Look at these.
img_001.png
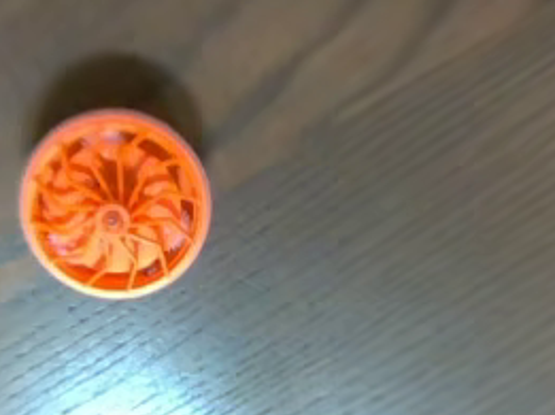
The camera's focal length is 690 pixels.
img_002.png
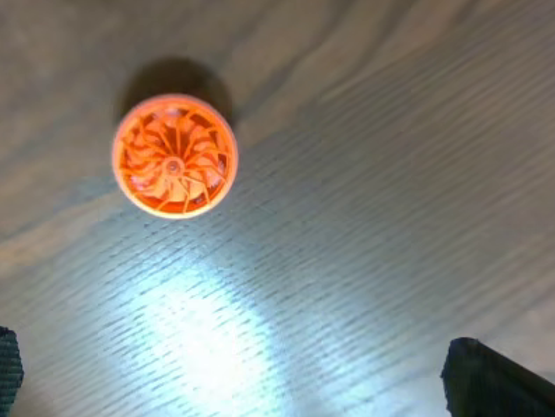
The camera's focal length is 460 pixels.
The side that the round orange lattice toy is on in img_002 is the left.
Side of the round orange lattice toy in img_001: left.
